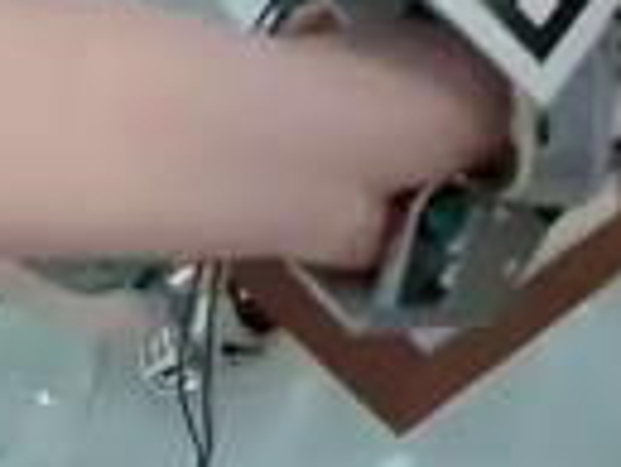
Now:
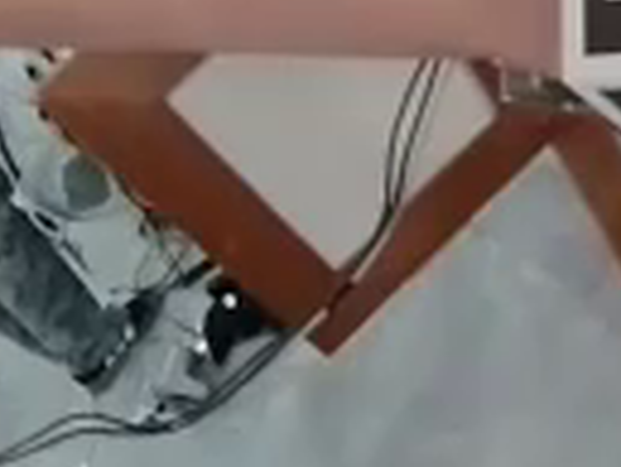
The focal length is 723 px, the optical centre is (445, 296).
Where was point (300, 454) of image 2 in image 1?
[315, 461]
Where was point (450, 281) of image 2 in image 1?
hidden
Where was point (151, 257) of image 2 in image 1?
hidden
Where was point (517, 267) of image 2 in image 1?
hidden
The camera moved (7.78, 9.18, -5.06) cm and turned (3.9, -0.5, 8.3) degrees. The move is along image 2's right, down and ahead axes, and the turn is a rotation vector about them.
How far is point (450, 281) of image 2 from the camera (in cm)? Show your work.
Match in image 1: hidden, so can't triangulate
Depth ≈ 112.7 cm
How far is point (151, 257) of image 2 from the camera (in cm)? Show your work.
Match in image 1: hidden, so can't triangulate
Depth ≈ 156.3 cm
